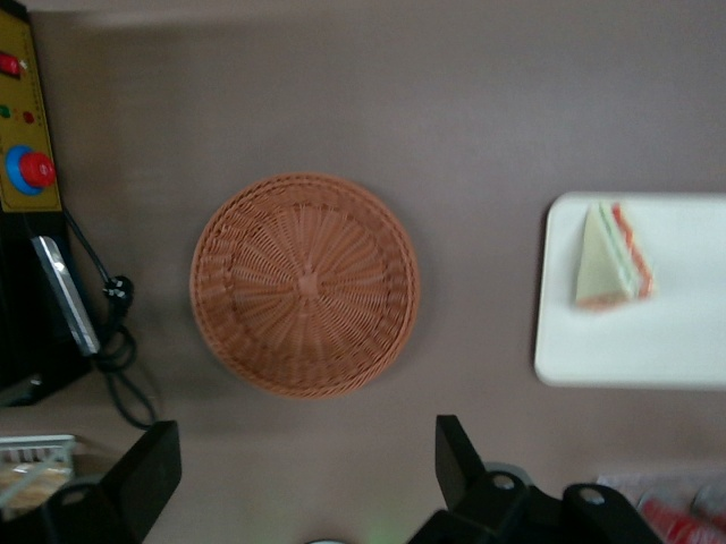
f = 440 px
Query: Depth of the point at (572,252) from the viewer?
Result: Roughly 608 mm.
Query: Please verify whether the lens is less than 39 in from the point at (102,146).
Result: yes
